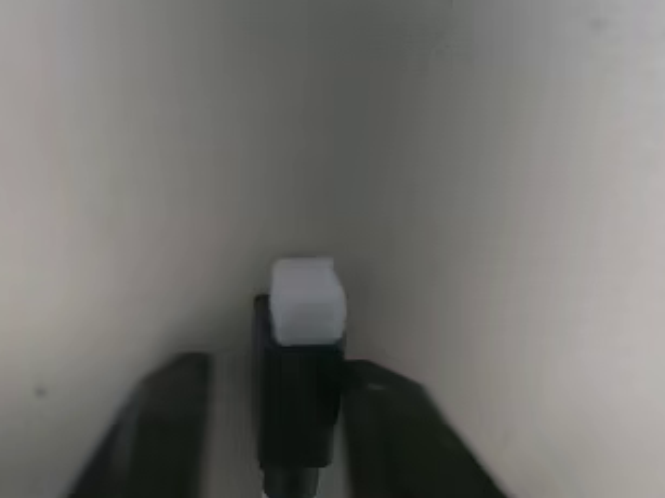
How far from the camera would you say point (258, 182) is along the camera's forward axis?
11.0 centimetres

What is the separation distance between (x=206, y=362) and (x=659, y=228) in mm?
65

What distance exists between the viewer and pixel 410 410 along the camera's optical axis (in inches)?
4.23

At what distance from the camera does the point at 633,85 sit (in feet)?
0.374

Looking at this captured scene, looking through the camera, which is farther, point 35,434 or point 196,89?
point 35,434

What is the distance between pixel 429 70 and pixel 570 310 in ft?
0.145

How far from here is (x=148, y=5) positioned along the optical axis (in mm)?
96

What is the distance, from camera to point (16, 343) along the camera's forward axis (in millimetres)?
114

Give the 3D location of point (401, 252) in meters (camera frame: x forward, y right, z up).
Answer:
(0.119, 0.009, -0.001)

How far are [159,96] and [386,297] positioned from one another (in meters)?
0.043

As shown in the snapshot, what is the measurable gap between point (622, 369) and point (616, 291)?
0.015m

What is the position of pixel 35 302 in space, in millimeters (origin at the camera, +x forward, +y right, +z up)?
(111, -40, -7)

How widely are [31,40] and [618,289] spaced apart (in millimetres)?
87

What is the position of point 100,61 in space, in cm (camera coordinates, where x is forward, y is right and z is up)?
(9.8, -2.7, 2.2)

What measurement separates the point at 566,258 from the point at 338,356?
1.40 inches

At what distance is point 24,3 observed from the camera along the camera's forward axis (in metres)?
0.093

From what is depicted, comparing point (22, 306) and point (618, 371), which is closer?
point (22, 306)

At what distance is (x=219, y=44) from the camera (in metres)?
0.100

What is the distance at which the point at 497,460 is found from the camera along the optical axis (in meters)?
0.144

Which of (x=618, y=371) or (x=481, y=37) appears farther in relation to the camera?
(x=618, y=371)

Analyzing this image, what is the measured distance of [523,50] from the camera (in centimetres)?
10.9
